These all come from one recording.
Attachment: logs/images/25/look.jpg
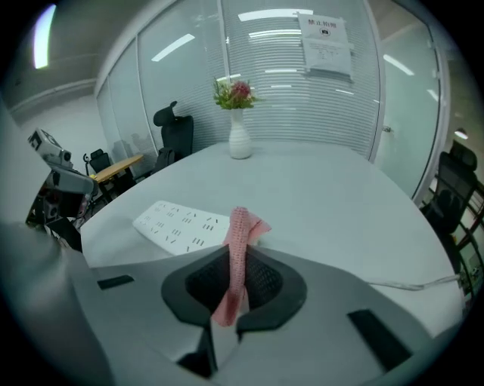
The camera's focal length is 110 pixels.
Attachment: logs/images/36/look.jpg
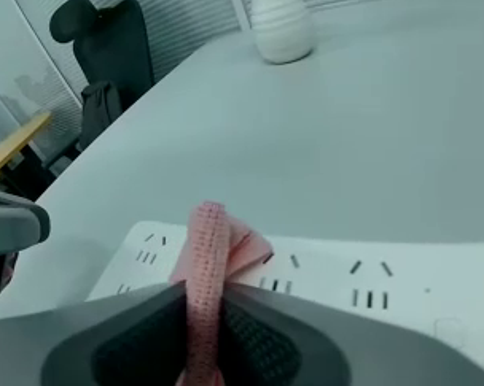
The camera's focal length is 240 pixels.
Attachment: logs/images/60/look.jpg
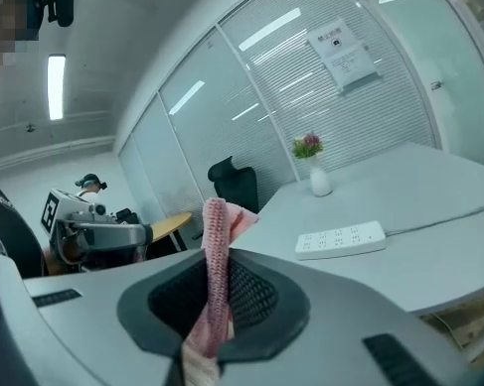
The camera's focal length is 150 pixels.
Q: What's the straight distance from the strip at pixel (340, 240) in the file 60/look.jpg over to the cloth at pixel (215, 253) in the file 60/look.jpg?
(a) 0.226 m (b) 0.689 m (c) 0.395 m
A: (c) 0.395 m
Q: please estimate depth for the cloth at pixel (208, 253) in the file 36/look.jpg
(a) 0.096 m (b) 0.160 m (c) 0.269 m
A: (a) 0.096 m
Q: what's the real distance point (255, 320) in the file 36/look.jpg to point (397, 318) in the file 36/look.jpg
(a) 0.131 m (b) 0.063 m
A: (b) 0.063 m
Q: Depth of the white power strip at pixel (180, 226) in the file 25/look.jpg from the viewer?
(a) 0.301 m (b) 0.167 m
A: (b) 0.167 m
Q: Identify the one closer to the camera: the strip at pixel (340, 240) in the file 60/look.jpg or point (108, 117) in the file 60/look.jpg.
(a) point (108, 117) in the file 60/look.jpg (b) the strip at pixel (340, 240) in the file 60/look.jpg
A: (b) the strip at pixel (340, 240) in the file 60/look.jpg
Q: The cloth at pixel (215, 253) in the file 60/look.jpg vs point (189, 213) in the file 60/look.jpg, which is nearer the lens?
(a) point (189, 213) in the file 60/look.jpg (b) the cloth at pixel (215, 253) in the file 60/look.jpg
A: (b) the cloth at pixel (215, 253) in the file 60/look.jpg
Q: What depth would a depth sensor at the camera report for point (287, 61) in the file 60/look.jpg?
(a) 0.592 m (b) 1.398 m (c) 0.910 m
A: (c) 0.910 m
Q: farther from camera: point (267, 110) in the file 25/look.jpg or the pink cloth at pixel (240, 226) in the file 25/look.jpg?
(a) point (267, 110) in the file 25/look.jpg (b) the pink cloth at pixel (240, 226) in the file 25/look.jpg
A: (a) point (267, 110) in the file 25/look.jpg
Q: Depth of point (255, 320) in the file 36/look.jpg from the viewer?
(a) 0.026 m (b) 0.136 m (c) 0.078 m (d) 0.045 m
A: (c) 0.078 m
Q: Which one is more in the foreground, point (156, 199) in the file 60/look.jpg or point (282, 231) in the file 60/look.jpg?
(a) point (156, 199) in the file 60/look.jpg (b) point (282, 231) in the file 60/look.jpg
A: (b) point (282, 231) in the file 60/look.jpg
